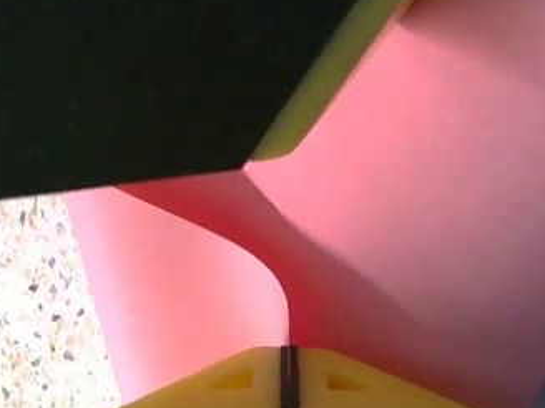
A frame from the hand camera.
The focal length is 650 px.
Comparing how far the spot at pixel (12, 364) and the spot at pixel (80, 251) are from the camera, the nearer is the spot at pixel (80, 251).
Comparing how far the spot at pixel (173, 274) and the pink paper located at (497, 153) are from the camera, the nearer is the pink paper located at (497, 153).
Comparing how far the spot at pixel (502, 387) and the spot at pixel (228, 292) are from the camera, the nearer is the spot at pixel (502, 387).
